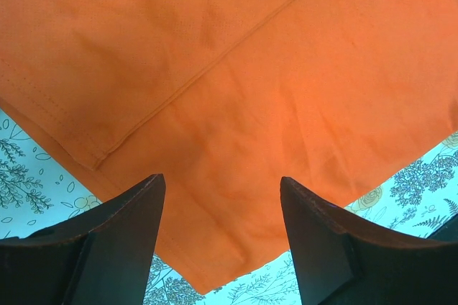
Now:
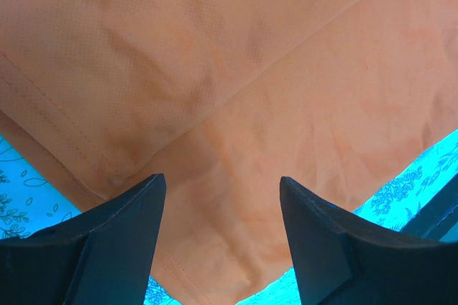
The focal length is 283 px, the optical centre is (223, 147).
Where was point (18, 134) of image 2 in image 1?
[23, 118]
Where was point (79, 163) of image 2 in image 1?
[69, 141]
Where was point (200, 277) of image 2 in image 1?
[191, 248]
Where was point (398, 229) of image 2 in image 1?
[439, 224]
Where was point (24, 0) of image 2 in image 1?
[16, 19]
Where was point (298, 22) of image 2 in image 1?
[250, 6]
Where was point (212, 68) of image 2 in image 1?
[170, 57]
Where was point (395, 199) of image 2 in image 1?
[426, 188]
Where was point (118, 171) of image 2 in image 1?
[100, 148]
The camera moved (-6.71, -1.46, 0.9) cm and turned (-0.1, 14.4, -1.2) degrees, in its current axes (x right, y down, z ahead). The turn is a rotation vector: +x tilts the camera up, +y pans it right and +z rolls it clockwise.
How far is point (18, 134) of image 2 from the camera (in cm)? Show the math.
Match in image 1: (23, 118)
Lens distortion: small
With the camera's turn undone = (23, 118) rotated by (0.1, -14.4, 1.2) degrees = (-109, 104)
Shift in x = -109 − 18 = -127 px
Pixels from centre = -109 − 223 = -332 px
Depth = (focal length × move right − pixels from centre × move ahead) ÷ shift = (283 × (-6.71) − (-332) × 0.9) ÷ (-127) = (-1898.93 − (-298.8)) ÷ (-127) = -1600.13 ÷ (-127) = 12.6 cm
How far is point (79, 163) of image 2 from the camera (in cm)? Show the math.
Match in image 1: (69, 141)
Lens distortion: small
With the camera's turn undone = (69, 141) rotated by (0.1, -14.4, 1.2) degrees = (-40, 135)
Shift in x = -40 − 79 = -119 px
Pixels from centre = -40 − 223 = -263 px
Depth = (focal length × move right − pixels from centre × move ahead) ÷ shift = (283 × (-6.71) − (-263) × 0.9) ÷ (-119) = (-1898.93 − (-236.7)) ÷ (-119) = -1662.23 ÷ (-119) = 14.0 cm
